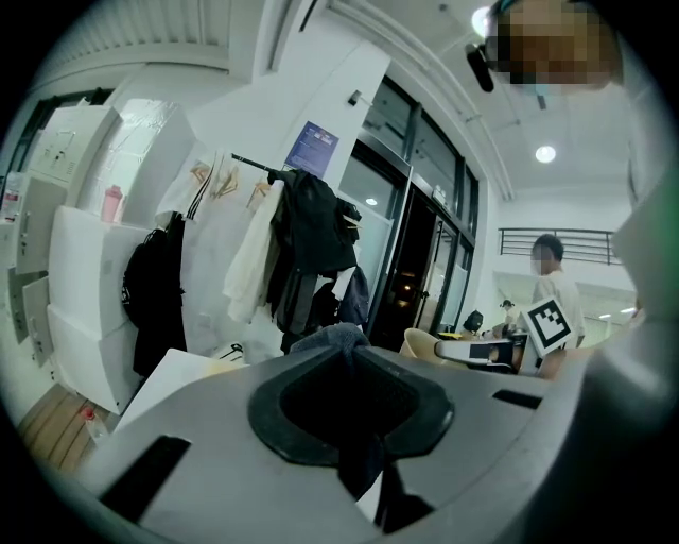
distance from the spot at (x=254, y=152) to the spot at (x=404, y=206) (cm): 168
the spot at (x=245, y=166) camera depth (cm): 73
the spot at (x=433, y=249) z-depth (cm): 229
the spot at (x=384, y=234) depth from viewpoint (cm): 187
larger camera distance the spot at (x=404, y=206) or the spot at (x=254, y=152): spot at (x=404, y=206)
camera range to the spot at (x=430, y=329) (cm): 254
